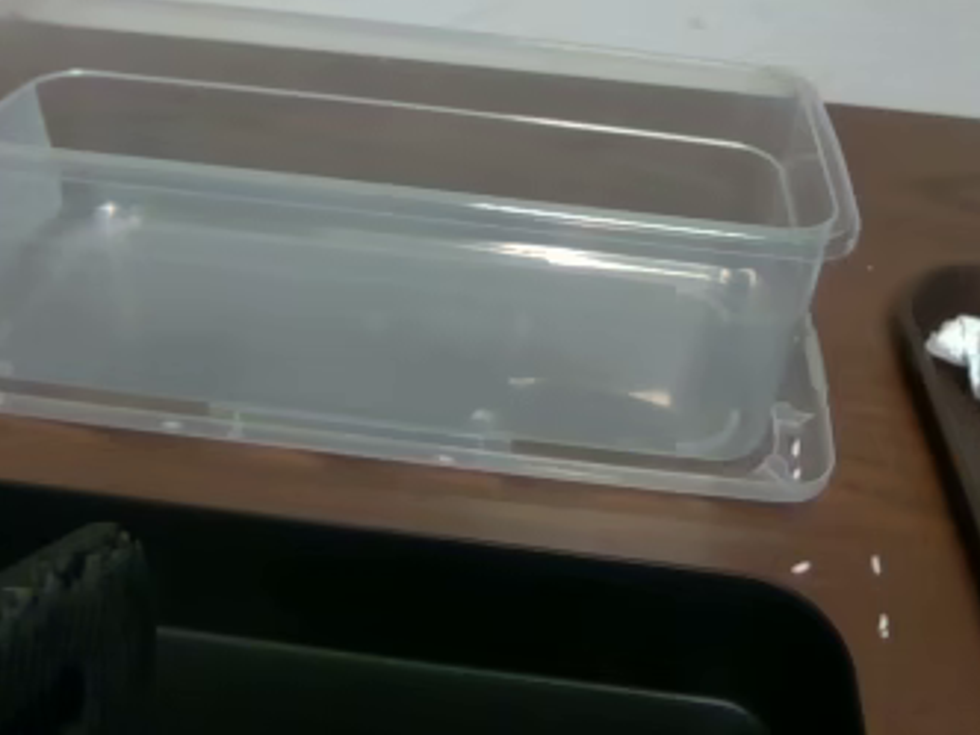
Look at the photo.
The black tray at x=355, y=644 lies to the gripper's left.
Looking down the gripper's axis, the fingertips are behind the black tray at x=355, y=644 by 114mm.
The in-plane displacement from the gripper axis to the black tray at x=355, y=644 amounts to 63mm to the left and 144mm down.
